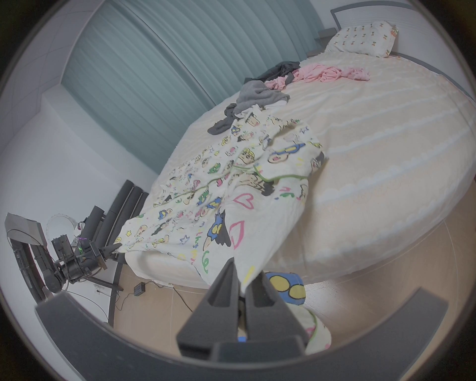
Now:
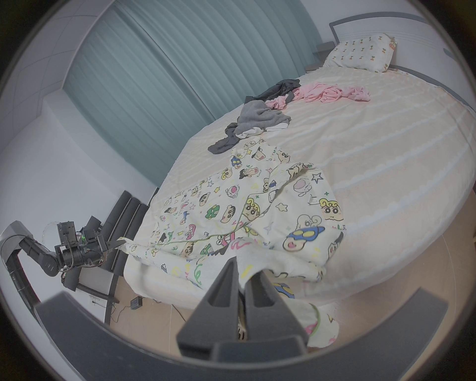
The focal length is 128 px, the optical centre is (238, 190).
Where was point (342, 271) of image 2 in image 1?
[343, 235]
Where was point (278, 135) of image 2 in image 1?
[277, 111]
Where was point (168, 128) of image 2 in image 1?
[168, 116]
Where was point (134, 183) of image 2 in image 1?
[135, 172]
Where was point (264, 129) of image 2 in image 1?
[263, 107]
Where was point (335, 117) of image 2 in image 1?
[333, 93]
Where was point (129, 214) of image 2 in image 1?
[132, 202]
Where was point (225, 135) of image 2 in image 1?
[225, 116]
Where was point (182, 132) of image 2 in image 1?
[182, 119]
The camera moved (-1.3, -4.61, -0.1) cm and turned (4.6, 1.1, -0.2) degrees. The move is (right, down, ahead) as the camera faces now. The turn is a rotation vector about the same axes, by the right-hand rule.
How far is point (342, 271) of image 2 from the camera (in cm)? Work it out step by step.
Same point in image 1: (343, 235)
Lens distortion: too large to triangulate
Depth ≈ 13.1 cm
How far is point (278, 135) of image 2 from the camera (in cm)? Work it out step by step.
Same point in image 1: (277, 111)
Lens distortion: too large to triangulate
Depth ≈ 41.2 cm
